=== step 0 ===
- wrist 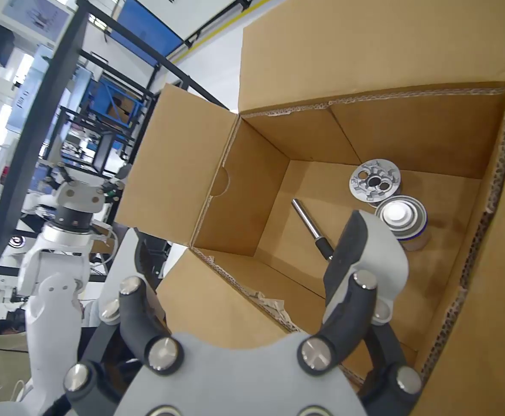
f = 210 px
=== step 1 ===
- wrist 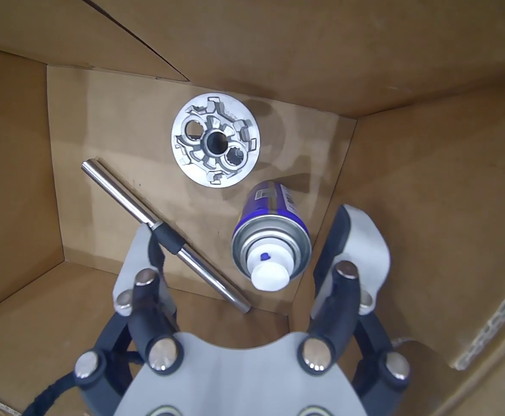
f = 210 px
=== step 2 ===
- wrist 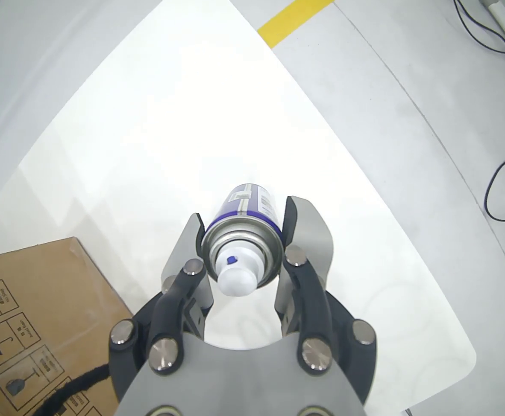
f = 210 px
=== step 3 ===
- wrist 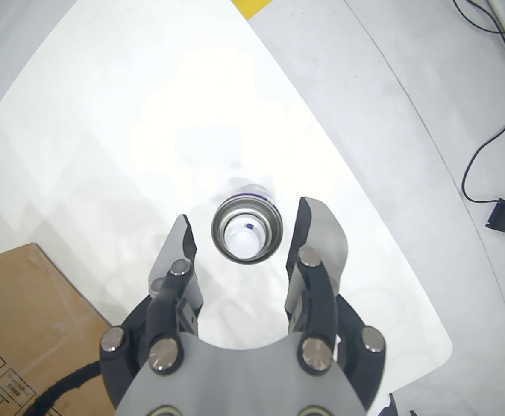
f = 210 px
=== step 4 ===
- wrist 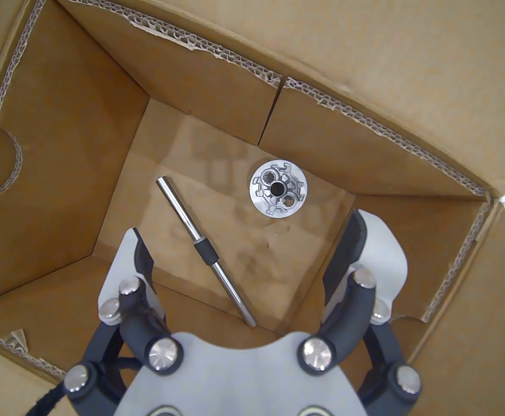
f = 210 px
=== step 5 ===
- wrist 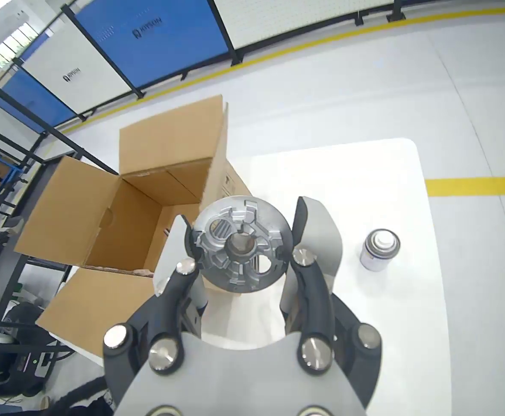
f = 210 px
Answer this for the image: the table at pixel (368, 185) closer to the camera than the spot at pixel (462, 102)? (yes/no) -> Yes
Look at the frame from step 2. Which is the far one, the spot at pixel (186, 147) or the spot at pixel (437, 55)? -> spot at pixel (437, 55)
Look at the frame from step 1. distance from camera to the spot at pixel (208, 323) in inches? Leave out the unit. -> 8.4
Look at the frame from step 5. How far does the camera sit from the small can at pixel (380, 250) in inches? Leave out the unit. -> 11.2
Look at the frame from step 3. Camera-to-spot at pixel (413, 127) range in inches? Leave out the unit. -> 30.8
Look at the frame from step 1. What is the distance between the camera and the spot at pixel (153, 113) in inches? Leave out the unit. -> 7.3
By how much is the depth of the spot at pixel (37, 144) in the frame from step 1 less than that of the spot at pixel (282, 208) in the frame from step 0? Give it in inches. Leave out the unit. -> 8.9
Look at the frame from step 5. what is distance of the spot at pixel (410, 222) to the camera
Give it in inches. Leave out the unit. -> 14.4
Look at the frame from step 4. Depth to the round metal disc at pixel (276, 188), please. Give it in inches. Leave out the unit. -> 8.6
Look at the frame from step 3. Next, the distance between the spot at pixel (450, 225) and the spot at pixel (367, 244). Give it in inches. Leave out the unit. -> 37.7
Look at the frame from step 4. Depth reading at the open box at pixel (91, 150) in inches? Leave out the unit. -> 7.7
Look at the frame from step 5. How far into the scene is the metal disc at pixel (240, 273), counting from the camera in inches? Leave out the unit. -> 4.7
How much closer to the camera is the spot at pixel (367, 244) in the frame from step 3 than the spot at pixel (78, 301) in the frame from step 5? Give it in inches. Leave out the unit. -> 4.7
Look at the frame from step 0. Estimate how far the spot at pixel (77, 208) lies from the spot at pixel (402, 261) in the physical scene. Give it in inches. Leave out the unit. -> 17.5
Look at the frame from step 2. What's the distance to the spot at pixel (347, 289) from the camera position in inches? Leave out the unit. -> 9.4
